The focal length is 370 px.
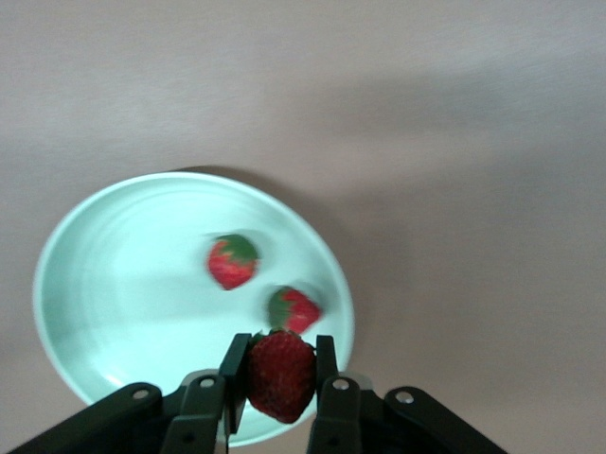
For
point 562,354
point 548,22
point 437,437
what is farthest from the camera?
point 562,354

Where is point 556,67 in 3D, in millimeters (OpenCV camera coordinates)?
(143, -93, 208)

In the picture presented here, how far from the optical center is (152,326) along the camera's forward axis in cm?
25.5

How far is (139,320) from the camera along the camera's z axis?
0.831 ft

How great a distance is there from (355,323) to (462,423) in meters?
0.16

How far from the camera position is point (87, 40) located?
20.5 centimetres

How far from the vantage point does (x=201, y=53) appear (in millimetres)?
206

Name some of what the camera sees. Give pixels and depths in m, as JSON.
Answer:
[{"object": "plate", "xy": [105, 285], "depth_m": 0.243}, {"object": "strawberry", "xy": [281, 374], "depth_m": 0.135}]

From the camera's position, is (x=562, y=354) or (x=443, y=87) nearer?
(x=443, y=87)

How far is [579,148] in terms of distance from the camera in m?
0.22

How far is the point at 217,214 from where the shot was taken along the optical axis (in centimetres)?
22.7

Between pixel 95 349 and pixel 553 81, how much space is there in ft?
1.10

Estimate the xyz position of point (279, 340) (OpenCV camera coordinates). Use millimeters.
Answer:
(-10, 43, 144)

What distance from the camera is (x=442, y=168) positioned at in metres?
0.23

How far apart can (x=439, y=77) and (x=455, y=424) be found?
184 mm

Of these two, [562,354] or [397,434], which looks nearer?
[397,434]

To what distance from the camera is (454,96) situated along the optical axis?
213 mm
